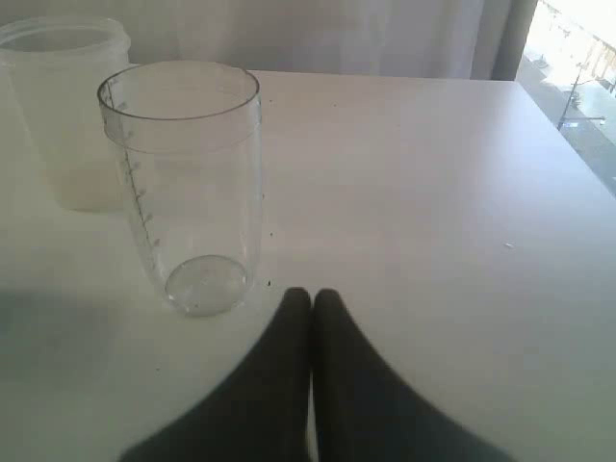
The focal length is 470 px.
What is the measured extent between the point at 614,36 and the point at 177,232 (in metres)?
1.765

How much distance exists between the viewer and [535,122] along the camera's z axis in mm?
612

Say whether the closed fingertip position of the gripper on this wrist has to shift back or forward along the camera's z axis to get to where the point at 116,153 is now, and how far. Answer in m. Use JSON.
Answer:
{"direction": "forward", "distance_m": 0.135}

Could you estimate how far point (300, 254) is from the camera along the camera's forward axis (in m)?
0.391

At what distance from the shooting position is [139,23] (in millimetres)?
719

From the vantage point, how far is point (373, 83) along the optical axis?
0.712 m

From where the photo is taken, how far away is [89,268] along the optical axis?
14.64 inches

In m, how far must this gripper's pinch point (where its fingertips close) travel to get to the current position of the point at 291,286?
0.243

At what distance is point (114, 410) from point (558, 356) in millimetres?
281

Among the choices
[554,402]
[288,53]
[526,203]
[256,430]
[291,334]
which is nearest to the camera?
[256,430]

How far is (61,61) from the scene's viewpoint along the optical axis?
1.168ft

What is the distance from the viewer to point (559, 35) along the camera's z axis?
5.492 ft

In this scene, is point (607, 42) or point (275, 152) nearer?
point (275, 152)

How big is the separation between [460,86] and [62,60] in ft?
1.799

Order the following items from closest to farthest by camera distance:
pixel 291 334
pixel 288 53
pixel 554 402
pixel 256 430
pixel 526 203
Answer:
pixel 256 430 < pixel 291 334 < pixel 554 402 < pixel 526 203 < pixel 288 53

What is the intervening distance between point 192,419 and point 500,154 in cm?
54.0

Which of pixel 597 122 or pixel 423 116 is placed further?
pixel 597 122

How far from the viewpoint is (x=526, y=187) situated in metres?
0.486

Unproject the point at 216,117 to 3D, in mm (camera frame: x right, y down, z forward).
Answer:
(-46, -48, 242)

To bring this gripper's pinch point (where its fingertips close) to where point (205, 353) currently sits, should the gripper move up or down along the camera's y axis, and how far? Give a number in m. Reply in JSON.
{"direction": "down", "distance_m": 0.059}

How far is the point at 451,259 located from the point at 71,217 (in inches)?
13.07

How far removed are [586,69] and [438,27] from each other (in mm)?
1195

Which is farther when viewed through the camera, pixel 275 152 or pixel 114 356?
pixel 275 152

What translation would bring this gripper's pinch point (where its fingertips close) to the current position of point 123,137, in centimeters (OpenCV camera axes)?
(-9.5, -7.2, 12.3)

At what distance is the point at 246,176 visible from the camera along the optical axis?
11.08 inches

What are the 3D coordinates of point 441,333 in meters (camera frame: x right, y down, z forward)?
(0.093, 0.084, 0.329)

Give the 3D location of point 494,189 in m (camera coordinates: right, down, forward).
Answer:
(0.189, -0.023, 0.481)
